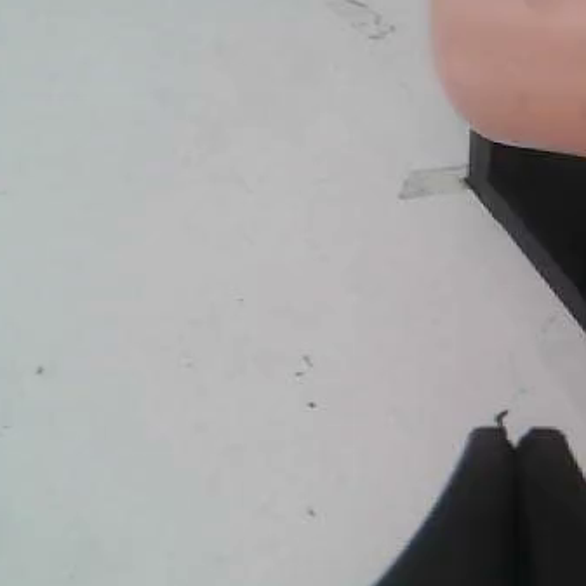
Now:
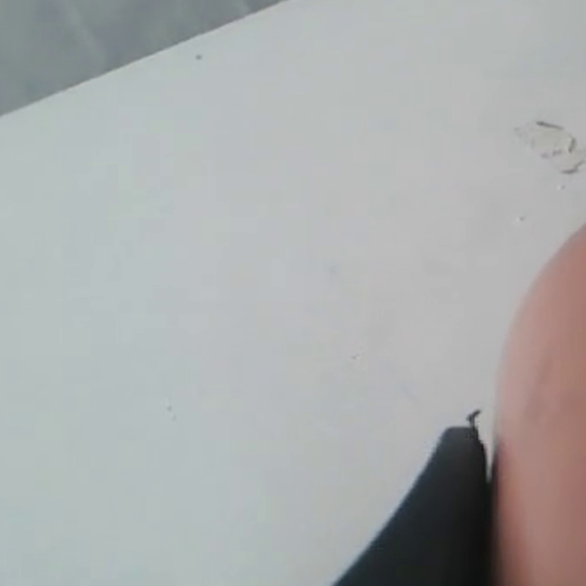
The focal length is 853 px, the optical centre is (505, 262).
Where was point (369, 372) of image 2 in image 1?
[194, 158]
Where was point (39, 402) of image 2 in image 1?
out of view
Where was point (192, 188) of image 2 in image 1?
out of view
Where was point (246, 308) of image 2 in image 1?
[64, 109]
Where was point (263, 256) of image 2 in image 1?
[77, 68]
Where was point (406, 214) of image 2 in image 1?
[217, 42]
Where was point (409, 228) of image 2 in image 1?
[221, 53]
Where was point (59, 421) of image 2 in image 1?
out of view
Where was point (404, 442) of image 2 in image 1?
[231, 207]
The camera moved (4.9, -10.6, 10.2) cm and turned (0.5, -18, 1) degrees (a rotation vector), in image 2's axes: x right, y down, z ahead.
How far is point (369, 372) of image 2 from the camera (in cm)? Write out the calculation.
Match in image 1: (194, 158)
Lens distortion: small
Corrected for the turn = (194, 158) rotated by (-0.5, 18, -1) degrees = (473, 174)
Shift in y = 174 - 372 = -198 px
Pixels from centre = 174 - 262 = -88 px
Depth = (focal length × move down - pixels from centre × move ahead) / shift = (853 × (-10.6) - (-88) × 10.2) / (-198) = (-9041.8 - (-897.6)) / (-198) = -8144.2 / (-198) = 41.1 cm
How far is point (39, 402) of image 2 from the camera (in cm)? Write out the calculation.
Match in image 1: out of view, so can't triangulate
Depth ≈ 44.6 cm
